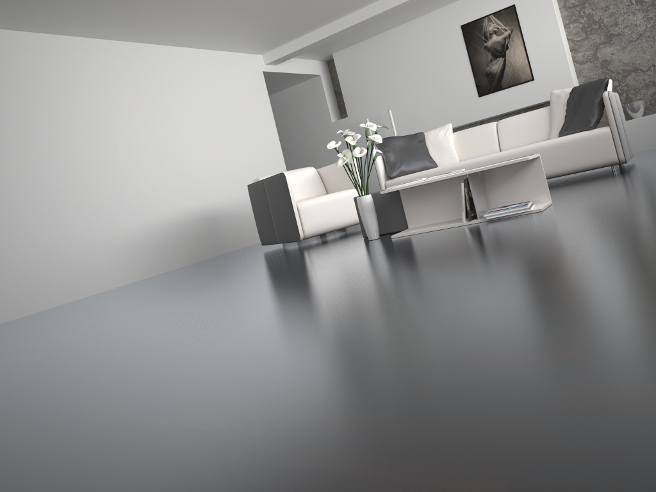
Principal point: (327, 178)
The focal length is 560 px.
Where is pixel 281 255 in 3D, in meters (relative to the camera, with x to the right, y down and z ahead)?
(-0.36, 0.61, 4.42)

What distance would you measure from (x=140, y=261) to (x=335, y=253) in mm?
2798

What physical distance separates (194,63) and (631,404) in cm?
660

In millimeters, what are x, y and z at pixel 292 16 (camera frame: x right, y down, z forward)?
(-416, -1888, 6602)

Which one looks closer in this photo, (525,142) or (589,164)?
(589,164)

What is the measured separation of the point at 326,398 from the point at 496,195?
9.00 ft

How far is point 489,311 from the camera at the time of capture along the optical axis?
140 centimetres

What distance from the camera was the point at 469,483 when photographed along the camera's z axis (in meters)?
0.68

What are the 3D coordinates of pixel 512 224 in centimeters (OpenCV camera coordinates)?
(96, 24, 293)

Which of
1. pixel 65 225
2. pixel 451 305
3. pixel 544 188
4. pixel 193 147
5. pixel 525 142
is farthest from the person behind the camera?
pixel 193 147

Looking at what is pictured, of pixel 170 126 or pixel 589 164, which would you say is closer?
pixel 589 164

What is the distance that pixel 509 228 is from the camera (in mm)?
2807

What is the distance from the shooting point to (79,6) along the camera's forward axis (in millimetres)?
4938

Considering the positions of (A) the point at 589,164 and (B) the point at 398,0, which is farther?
(B) the point at 398,0

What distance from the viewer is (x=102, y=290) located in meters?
5.25

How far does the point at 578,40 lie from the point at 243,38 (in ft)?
13.8

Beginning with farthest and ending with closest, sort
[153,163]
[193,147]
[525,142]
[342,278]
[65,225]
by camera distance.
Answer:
1. [193,147]
2. [153,163]
3. [525,142]
4. [65,225]
5. [342,278]

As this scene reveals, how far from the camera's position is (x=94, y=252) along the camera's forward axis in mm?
5270

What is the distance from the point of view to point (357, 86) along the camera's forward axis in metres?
8.63

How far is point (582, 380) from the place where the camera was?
882 millimetres

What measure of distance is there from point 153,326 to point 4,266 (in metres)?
2.86

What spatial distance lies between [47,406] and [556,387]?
1.33 m

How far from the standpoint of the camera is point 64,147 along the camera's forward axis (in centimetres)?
526
